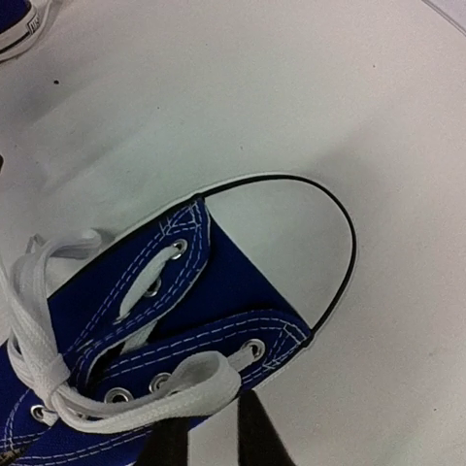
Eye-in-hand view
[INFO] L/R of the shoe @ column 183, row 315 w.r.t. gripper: left
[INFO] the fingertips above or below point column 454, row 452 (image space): above
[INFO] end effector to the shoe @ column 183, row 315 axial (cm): 3.1
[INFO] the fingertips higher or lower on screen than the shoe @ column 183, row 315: lower
